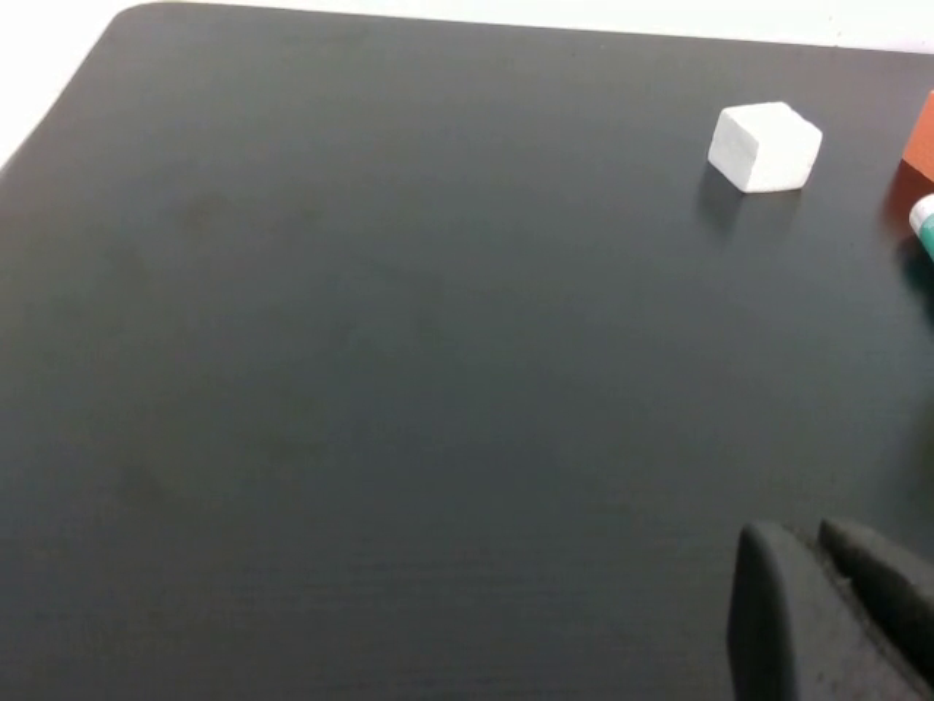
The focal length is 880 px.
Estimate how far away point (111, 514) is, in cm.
23.4
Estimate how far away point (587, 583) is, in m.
0.231
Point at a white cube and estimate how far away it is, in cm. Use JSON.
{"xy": [766, 146], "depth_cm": 39.9}
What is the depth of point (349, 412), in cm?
27.3
